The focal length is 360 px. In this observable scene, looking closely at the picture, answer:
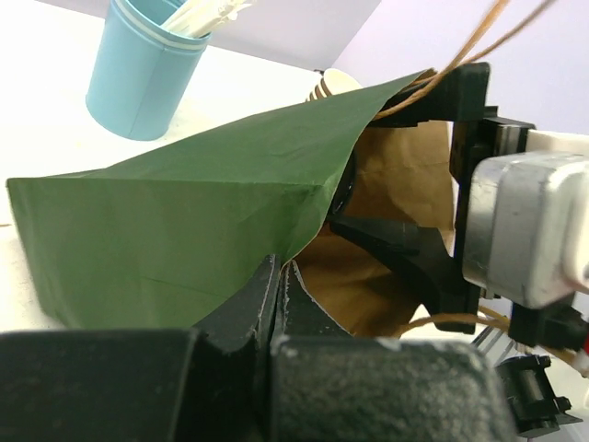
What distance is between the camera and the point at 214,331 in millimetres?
76

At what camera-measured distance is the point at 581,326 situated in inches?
4.25

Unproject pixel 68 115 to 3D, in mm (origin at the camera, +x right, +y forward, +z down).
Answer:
(-264, 422, -129)

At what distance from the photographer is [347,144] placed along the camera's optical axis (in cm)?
14.7

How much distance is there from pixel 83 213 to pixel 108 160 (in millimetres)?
234

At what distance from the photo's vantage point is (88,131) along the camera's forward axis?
426mm

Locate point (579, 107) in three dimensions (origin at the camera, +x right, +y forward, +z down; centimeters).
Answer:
(49.7, 62.0, -20.4)

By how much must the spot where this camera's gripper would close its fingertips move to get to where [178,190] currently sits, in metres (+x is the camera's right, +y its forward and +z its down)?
(-0.048, 0.017, -0.033)

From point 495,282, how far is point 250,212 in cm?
8.9

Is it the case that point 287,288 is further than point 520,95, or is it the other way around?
point 520,95

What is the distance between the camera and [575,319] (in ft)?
0.355

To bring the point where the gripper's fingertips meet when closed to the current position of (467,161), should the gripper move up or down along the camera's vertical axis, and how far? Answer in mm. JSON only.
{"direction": "up", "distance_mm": 47}

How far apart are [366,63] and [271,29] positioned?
266 millimetres

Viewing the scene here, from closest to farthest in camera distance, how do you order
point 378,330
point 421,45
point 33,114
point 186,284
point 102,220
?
point 186,284
point 102,220
point 378,330
point 33,114
point 421,45

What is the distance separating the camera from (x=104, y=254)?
0.211 m

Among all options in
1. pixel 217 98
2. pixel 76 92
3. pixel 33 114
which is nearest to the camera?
pixel 33 114

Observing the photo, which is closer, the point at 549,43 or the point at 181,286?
the point at 181,286

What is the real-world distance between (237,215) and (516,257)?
99mm

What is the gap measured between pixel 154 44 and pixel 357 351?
41.0 cm

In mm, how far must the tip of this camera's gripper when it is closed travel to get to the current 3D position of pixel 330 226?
112

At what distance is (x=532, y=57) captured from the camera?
0.657 meters

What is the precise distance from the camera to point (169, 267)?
0.592ft

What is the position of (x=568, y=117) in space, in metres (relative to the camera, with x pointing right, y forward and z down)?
(0.488, 0.633, -0.191)

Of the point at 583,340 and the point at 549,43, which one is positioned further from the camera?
the point at 549,43

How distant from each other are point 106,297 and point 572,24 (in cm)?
80.9

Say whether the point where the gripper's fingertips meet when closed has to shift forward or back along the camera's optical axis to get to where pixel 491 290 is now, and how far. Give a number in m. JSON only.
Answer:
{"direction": "back", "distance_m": 0.035}

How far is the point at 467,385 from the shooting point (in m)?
0.030
